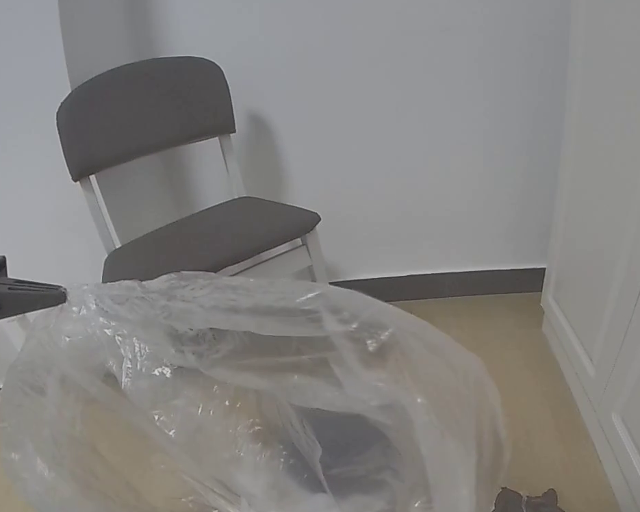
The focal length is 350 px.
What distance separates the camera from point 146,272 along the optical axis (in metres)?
0.583

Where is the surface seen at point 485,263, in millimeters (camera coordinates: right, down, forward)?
(506, 8, 1030)

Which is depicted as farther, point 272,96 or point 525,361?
point 272,96

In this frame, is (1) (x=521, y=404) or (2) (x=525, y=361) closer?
(1) (x=521, y=404)

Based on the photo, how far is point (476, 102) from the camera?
0.856 m

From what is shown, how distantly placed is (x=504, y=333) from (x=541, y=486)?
0.487 meters

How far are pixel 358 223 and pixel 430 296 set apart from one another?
1.089 ft

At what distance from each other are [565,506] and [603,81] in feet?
2.497

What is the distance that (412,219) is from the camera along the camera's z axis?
1028 millimetres

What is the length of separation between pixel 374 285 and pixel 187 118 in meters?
0.700

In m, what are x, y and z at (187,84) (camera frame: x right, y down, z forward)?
(-0.316, -0.395, 0.825)

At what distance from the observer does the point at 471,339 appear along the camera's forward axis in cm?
88.9

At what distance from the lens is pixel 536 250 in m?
0.968

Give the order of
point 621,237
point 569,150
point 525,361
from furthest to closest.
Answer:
point 525,361
point 569,150
point 621,237

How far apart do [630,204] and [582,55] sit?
0.334 metres

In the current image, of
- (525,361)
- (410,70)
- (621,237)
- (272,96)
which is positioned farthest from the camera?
(272,96)

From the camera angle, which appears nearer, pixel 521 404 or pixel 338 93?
pixel 521 404

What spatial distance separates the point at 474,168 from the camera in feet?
3.037

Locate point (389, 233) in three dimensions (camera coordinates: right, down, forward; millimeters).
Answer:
(201, -69, 1061)

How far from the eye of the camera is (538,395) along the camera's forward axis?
65.2 centimetres

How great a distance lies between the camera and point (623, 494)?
1.142 feet

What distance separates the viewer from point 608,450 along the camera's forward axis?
1.389ft

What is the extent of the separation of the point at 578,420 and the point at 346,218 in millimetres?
824
